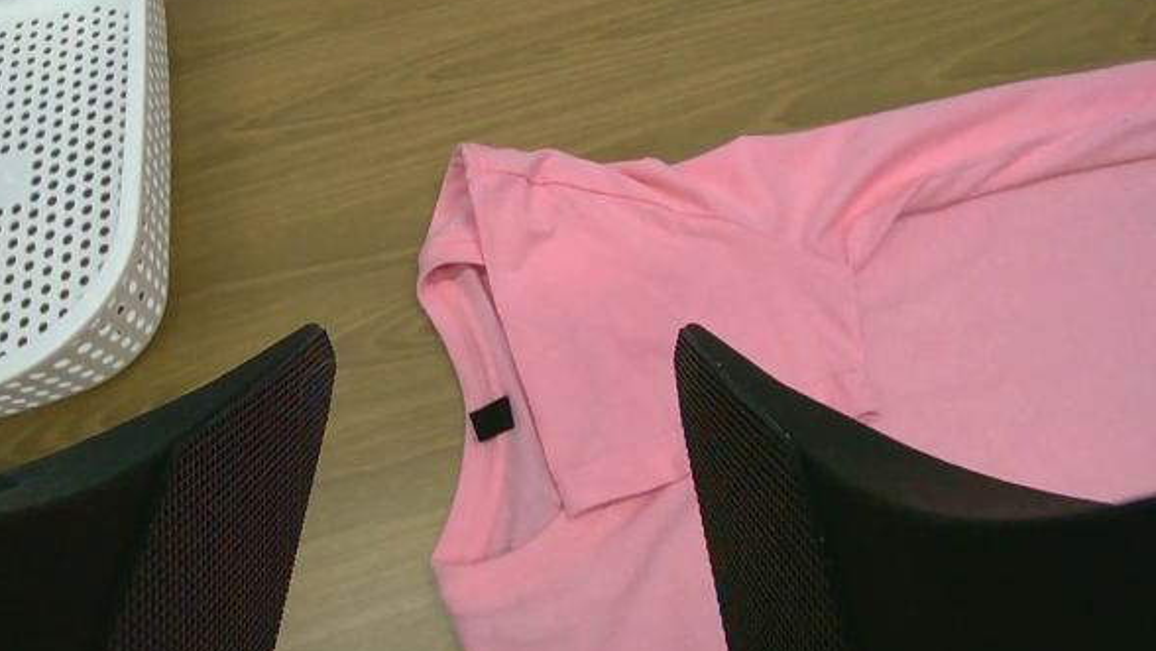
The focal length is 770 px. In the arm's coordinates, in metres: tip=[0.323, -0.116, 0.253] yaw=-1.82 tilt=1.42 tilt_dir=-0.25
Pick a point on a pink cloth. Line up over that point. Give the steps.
Pink cloth: pixel (934, 266)
Spot straight below the gripper: (541, 542)
Gap right in the image ≈ 0.215 m
Gap up in the image ≈ 0.136 m
Image right, in the arm's axes = (cos(yaw), sin(yaw)) = (cos(-1.82), sin(-1.82)) = (-0.247, -0.969)
Image up, in the arm's axes = (-sin(yaw), cos(yaw)) = (0.969, -0.247)
Move = gap right · image right + gap up · image up = 0.215 · (-0.247, -0.969) + 0.136 · (0.969, -0.247) = (0.079, -0.242) m
Target = tip + move = (0.323, -0.116) + (0.079, -0.242) = (0.402, -0.358) m
Length of the move = √(0.079² + (-0.242)²) = 0.255 m
Lined up already (within 0.02 m)? 0.255 ≥ 0.02, so no
